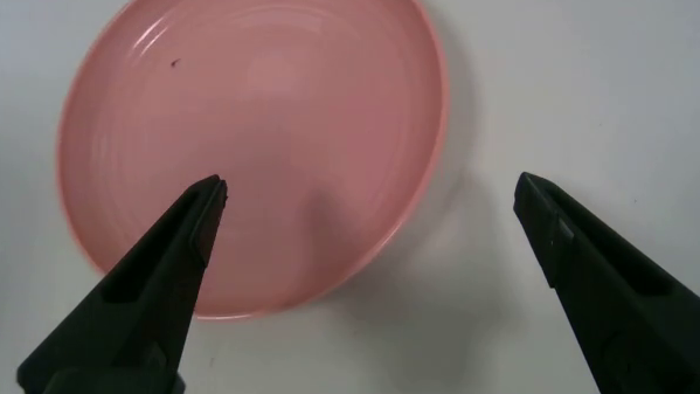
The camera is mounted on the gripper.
In this image, the depth of the point at x=316, y=351 is roughly 13.7 cm.
In this image, the depth of the point at x=546, y=337 is roughly 12.3 cm.
In this image, the depth of the point at x=619, y=384 is roughly 7.6 cm.
In this image, the depth of the point at x=69, y=204 is roughly 16.1 cm.
In this image, the depth of the point at x=181, y=138 is roughly 17.4 cm.
In this image, the depth of the point at x=597, y=316 is roughly 8.2 cm.
Relative to the camera, the point at x=34, y=45 sits at a depth of 20.4 cm.
